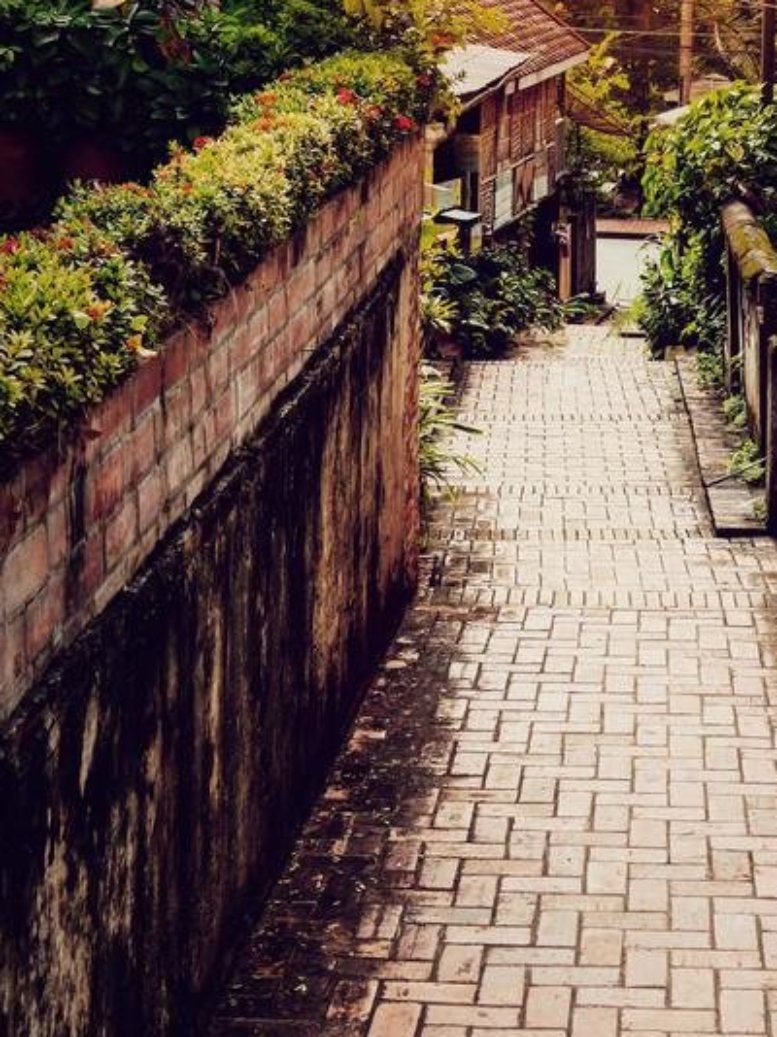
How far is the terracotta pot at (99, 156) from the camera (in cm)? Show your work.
Endpoints: (60, 163), (127, 163)
True size ≈ 26.5 cm
Apparent size = 127 - 60 = 67 px
Focal length ≈ 1970 px
Depth = focal length * true size / apparent size = 1970 * 26.5 / 67 = 779.2 cm
